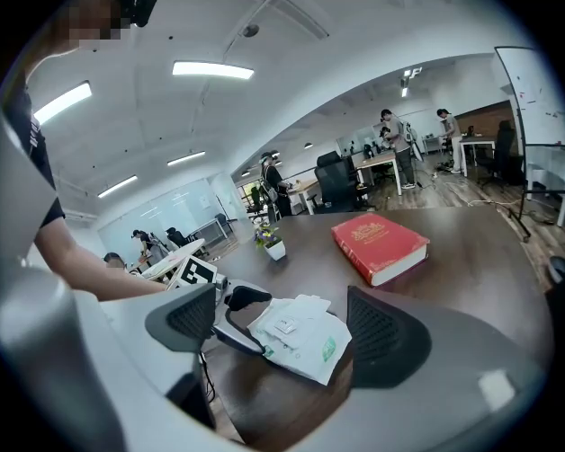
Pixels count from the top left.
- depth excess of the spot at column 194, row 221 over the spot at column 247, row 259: 3.86 metres.
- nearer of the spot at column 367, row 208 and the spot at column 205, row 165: The spot at column 367, row 208.
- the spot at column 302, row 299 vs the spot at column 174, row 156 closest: The spot at column 302, row 299.
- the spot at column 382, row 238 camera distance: 0.32 metres.
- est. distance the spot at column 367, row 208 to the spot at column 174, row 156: 6.07 metres.
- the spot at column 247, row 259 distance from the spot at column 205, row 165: 5.64 metres.
